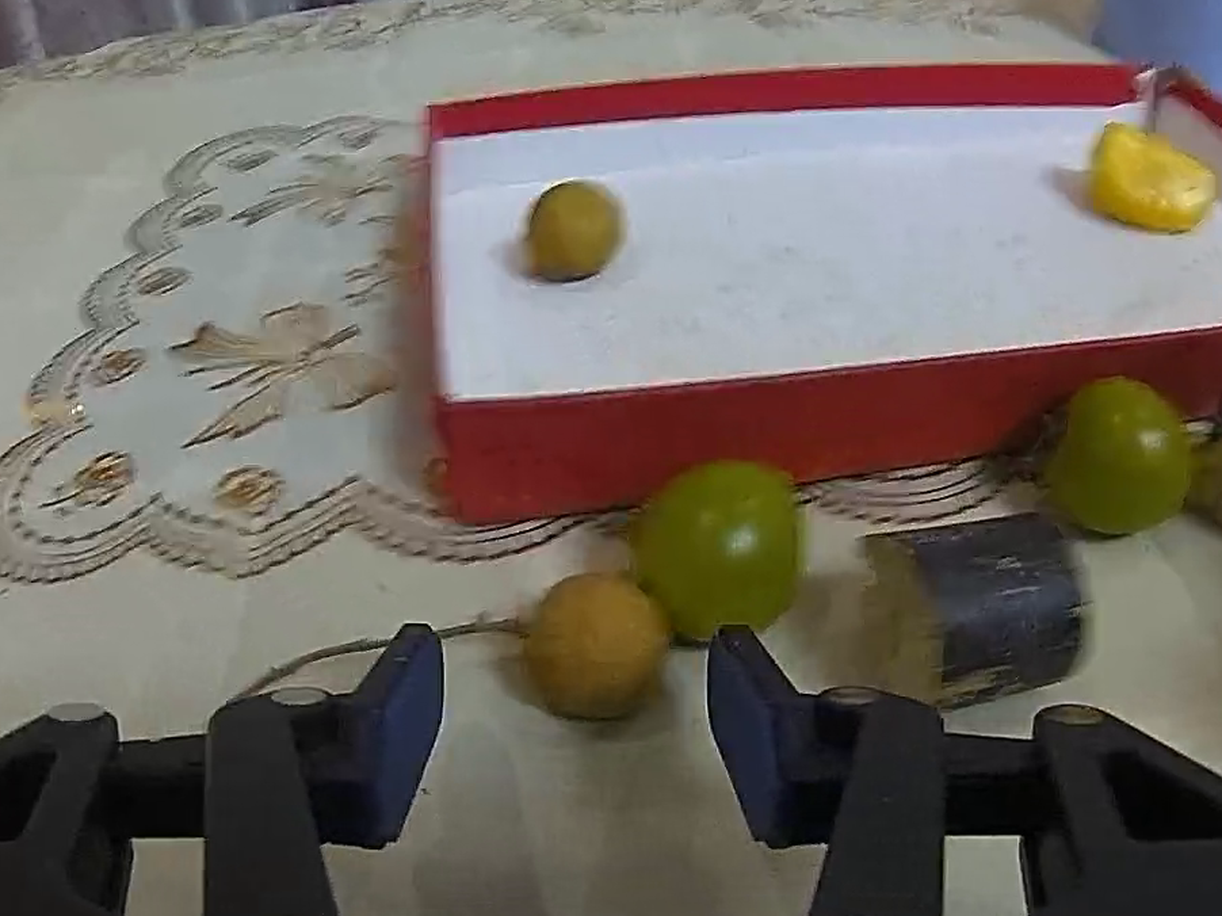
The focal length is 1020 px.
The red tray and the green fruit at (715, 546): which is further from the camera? the red tray
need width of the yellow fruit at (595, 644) about 1.0 inches
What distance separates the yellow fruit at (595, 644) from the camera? about 6.9 inches
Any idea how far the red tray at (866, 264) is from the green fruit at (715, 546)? about 6.2 inches
